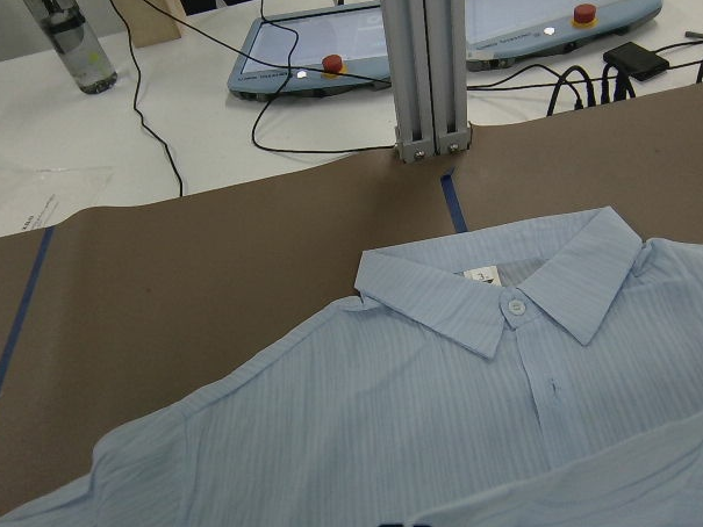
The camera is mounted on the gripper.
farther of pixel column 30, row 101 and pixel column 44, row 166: Pixel column 30, row 101.
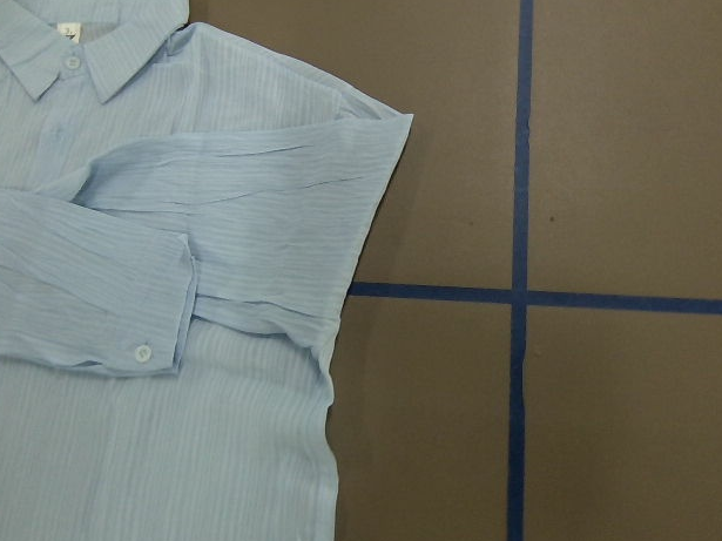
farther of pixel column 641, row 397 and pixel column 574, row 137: Pixel column 574, row 137.
